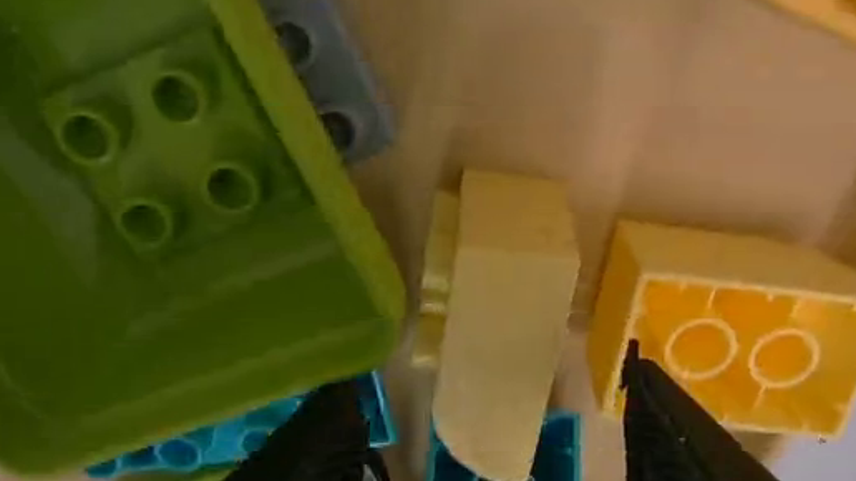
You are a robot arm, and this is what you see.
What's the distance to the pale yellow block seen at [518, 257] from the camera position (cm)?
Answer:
10.0 cm.
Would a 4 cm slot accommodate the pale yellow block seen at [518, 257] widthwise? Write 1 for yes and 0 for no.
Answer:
1
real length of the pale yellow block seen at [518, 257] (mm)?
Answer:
55 mm.
